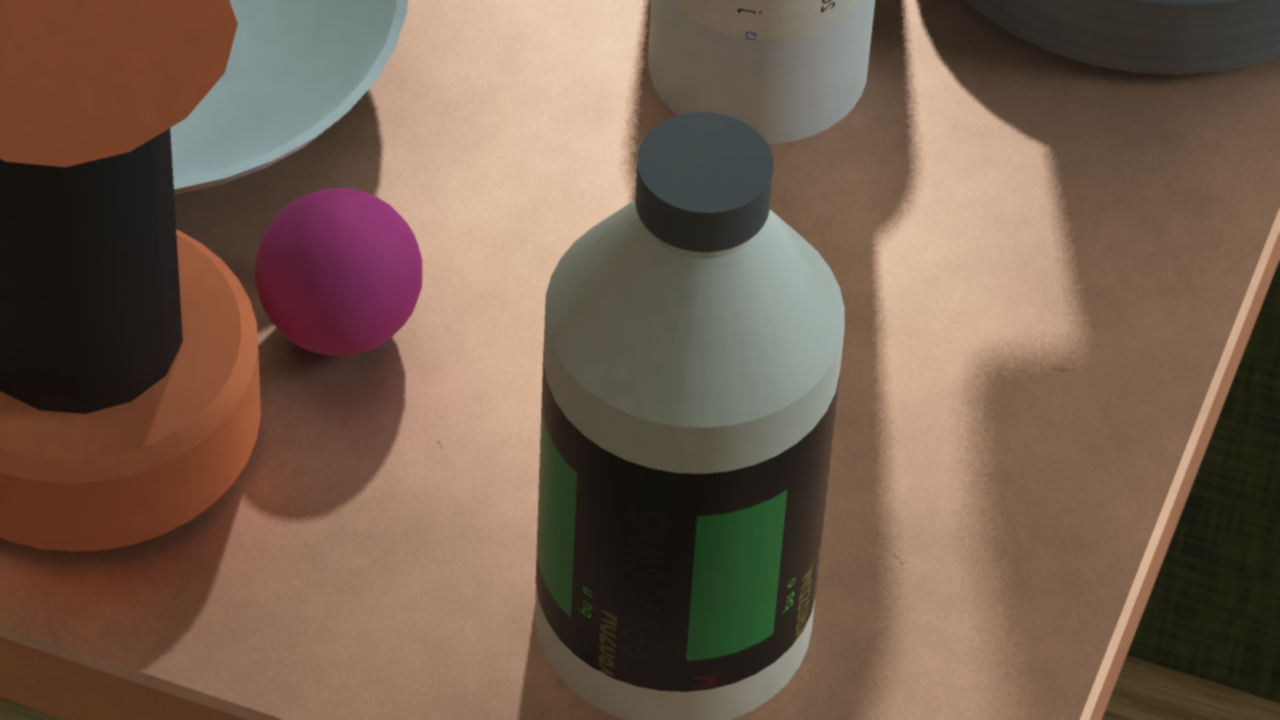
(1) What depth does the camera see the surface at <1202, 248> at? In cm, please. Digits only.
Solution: 123.1
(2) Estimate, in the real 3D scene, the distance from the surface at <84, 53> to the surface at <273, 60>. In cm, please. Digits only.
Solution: 23.3
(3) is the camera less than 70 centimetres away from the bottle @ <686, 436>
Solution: No
